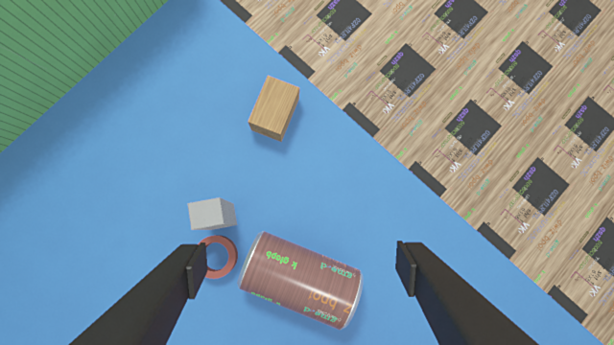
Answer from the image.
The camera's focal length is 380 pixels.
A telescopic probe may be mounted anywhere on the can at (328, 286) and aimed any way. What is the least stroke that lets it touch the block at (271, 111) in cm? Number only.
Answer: 10.9
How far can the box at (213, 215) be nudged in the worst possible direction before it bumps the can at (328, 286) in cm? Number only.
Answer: 3.0
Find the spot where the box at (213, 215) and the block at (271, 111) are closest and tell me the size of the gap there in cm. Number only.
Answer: 9.1
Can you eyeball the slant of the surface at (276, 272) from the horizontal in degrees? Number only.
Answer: 1
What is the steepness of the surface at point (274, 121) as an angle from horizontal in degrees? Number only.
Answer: 0
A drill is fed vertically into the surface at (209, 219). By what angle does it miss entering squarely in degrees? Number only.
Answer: 1
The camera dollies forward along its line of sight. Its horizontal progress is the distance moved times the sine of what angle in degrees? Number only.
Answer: 9
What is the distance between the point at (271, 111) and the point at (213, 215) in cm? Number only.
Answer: 14.0
